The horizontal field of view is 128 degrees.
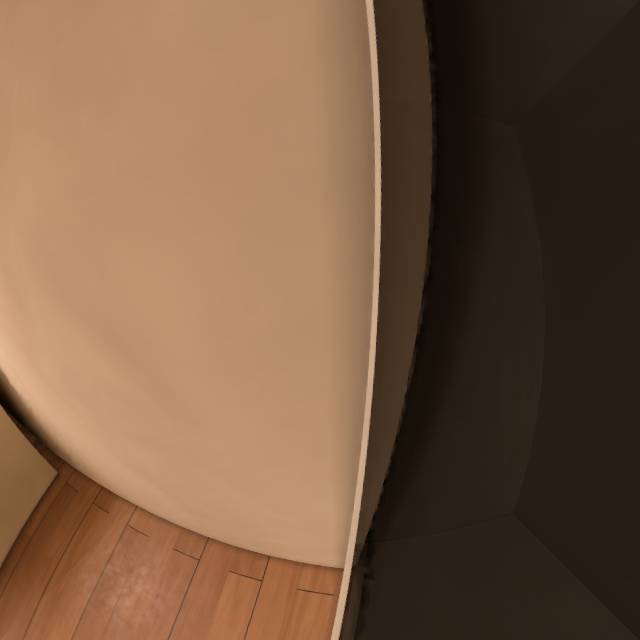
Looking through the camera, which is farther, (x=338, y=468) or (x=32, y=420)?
(x=32, y=420)

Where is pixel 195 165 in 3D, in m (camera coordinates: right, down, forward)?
(-0.100, -0.124, 0.191)

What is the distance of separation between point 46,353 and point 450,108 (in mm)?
807

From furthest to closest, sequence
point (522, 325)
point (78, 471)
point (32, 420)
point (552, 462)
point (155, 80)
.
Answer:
1. point (78, 471)
2. point (32, 420)
3. point (155, 80)
4. point (522, 325)
5. point (552, 462)

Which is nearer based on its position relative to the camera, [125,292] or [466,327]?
[466,327]

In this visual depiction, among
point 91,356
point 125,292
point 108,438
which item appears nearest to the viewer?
point 125,292

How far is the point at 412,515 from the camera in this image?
0.998 feet

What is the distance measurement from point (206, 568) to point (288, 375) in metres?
1.153

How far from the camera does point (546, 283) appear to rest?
99 mm

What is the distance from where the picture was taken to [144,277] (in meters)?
0.257

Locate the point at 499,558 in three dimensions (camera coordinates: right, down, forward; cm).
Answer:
(9.1, 12.1, 8.8)

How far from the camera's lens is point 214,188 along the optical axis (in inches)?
7.87

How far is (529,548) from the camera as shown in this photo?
0.229 ft

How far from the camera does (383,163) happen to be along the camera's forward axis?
0.171 meters

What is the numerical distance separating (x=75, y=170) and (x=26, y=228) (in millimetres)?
191

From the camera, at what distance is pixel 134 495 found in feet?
2.787

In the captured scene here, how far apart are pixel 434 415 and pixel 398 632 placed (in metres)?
0.292

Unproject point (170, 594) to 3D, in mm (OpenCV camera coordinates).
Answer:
(-596, 1095, 646)

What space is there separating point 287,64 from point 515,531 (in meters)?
0.305

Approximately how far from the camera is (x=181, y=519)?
83.3 cm

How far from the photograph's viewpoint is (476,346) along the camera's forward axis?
18.8 cm

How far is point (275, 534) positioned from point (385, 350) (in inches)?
28.07
